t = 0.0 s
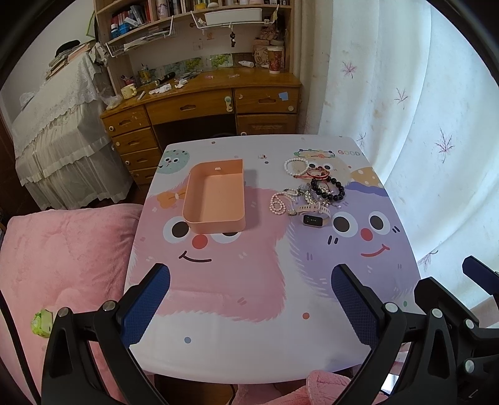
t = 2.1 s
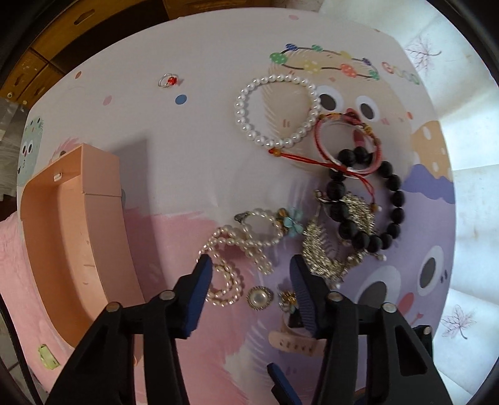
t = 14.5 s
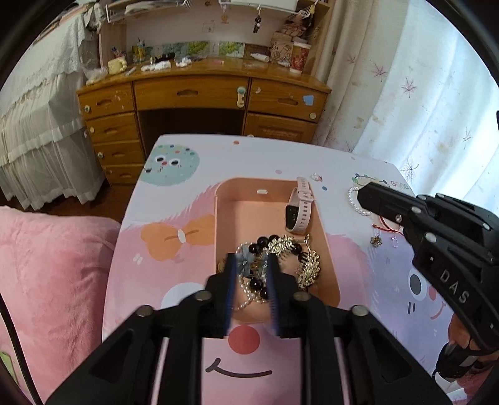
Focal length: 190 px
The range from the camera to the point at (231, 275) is 97 millimetres.
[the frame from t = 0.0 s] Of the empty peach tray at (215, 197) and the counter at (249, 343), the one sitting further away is the empty peach tray.
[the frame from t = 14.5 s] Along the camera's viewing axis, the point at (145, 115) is 741 millimetres out.
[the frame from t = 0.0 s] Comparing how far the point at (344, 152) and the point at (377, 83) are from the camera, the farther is the point at (344, 152).
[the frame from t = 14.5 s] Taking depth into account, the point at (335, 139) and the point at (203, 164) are 598 millimetres apart.
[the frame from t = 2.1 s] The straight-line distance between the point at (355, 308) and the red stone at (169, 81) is 202 millimetres.
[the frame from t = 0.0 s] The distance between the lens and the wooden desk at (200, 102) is 861 millimetres.
